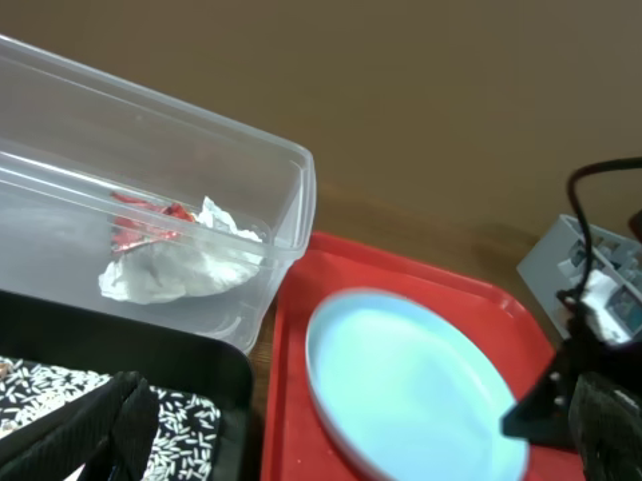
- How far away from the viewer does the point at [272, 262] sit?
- 27.5 centimetres
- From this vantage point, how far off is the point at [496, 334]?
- 45.3 centimetres
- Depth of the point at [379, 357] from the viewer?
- 35.8 centimetres
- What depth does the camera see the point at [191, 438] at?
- 25.4 centimetres
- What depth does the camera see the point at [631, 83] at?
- 55.4 centimetres
